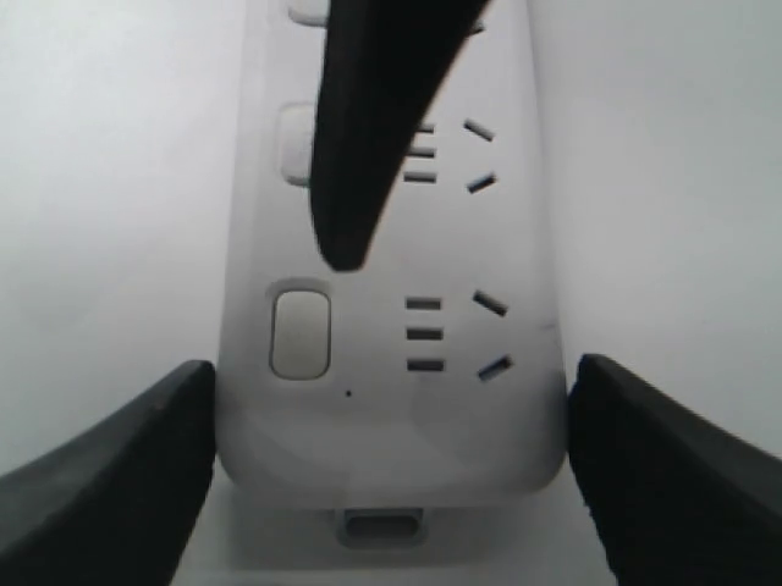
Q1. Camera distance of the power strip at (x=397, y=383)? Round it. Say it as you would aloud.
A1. Five inches.

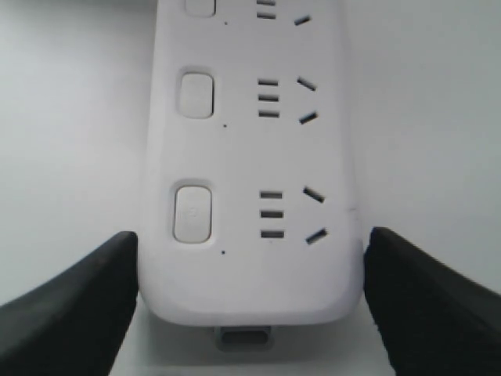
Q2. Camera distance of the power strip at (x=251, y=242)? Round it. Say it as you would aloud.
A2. Five inches.

